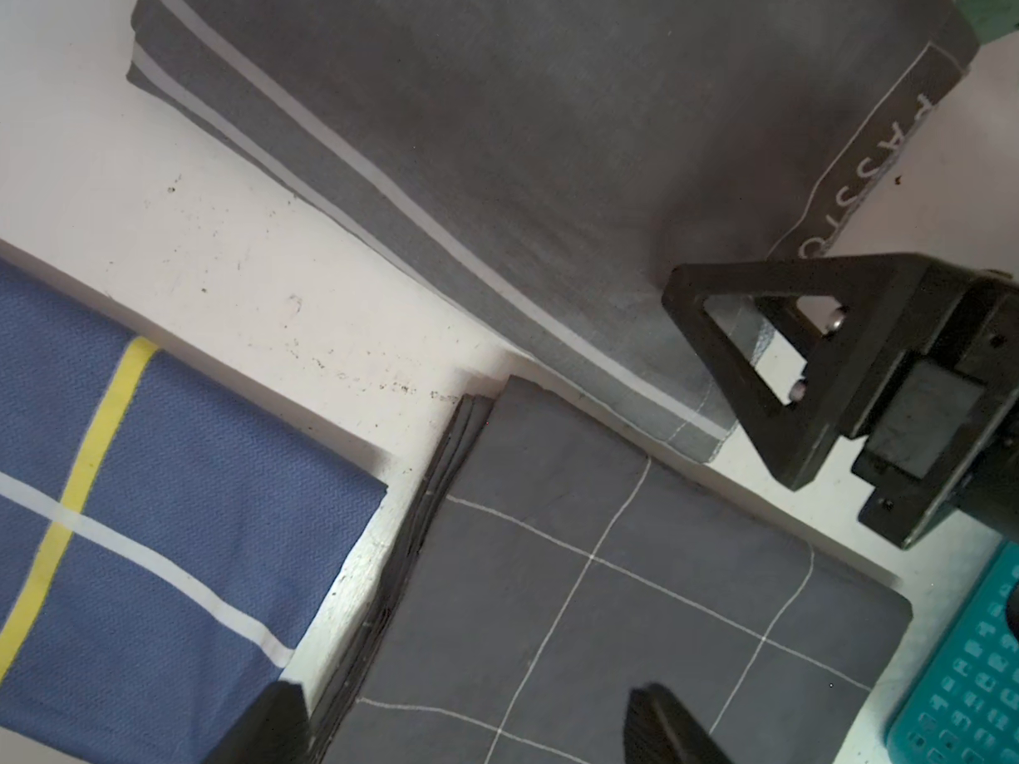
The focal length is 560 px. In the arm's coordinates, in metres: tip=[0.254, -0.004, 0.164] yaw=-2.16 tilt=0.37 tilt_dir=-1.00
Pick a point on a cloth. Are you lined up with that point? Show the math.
Cloth: pixel (10, 521)
Going straight down, the gripper lands at: (410, 474)
Gap right in the picture ~ -0.158 m
Gap up in the picture ~ -0.009 m
Picture right, in the arm's axes = (cos(yaw), sin(yaw)) = (cos(-2.16), sin(-2.16)) = (-0.556, -0.831)
Picture up, in the arm's axes = (-sin(yaw), cos(yaw)) = (0.831, -0.556)
Move = gap right * picture right + gap up * picture up = -0.158 * (-0.556, -0.831) + (-0.009) * (0.831, -0.556) = (0.080, 0.136) m
Goal = tip + move = (0.254, -0.004) + (0.080, 0.136) = (0.334, 0.132) m
Distance to move = sqrt(0.080**2 + 0.136**2) = 0.158 m
Lined up (within 0.02 m)? 0.158 >= 0.02, so no
